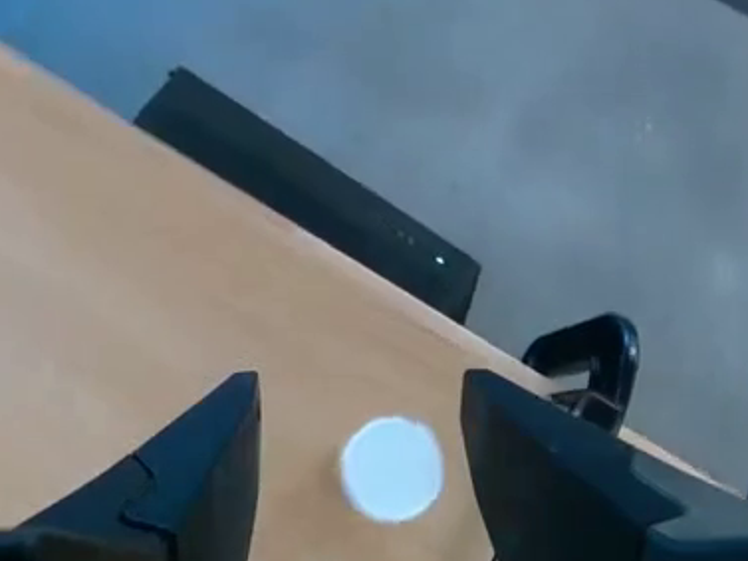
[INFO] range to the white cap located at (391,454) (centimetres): 16.9
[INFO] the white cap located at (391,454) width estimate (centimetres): 2.6
